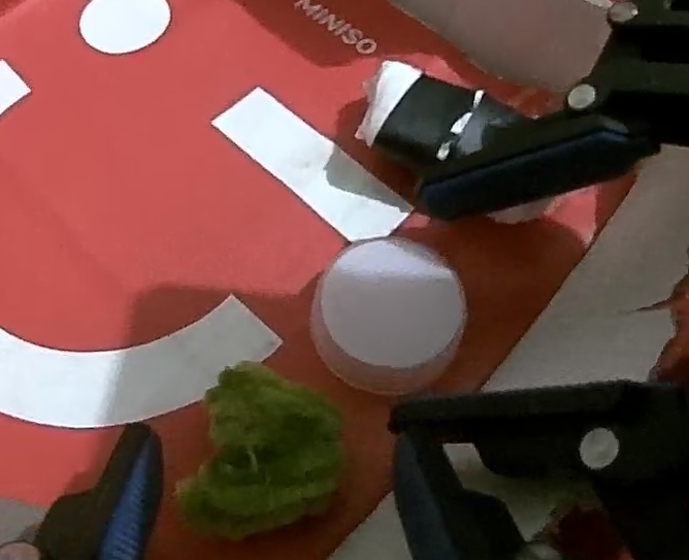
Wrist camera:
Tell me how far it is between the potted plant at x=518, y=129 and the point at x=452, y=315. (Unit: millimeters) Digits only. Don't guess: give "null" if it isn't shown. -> null
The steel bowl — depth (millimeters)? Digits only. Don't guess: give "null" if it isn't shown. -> null
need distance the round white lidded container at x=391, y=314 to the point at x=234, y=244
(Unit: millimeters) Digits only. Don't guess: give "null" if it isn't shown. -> 48
